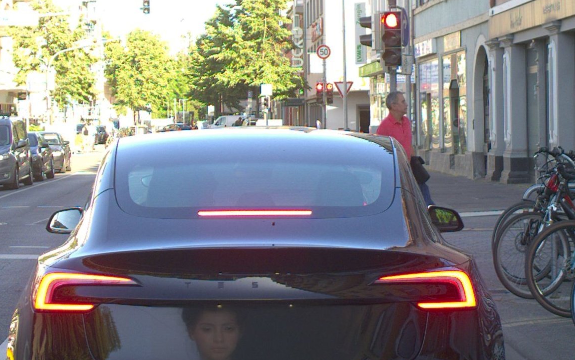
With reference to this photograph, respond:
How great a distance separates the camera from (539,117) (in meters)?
37.3

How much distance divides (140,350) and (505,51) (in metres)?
35.3

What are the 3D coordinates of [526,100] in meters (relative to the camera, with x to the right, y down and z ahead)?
(5.19, -1.72, 37.43)

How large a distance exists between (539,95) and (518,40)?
1666 millimetres

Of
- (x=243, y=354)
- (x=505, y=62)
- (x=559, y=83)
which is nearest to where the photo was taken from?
(x=243, y=354)

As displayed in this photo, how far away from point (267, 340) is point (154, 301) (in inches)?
15.9

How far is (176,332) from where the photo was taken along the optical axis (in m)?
5.69

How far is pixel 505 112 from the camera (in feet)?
130

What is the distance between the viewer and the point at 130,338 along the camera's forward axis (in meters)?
5.79

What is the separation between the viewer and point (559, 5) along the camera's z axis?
33.3 metres

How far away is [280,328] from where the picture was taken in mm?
5768

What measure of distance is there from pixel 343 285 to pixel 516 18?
108 feet

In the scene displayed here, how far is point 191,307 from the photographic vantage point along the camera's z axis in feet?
19.0

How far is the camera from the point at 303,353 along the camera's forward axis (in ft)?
19.0

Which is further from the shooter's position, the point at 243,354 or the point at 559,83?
the point at 559,83

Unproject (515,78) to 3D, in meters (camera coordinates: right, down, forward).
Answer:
(5.17, -2.27, 39.05)

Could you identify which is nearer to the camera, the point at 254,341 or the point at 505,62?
the point at 254,341

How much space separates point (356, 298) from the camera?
18.9 ft

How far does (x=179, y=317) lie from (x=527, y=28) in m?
31.7

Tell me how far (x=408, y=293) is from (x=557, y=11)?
2807 centimetres

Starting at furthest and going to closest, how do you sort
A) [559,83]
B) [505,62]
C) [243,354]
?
[505,62] → [559,83] → [243,354]

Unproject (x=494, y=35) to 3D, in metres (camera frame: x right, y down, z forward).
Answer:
(5.05, -3.50, 41.95)

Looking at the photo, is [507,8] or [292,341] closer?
[292,341]
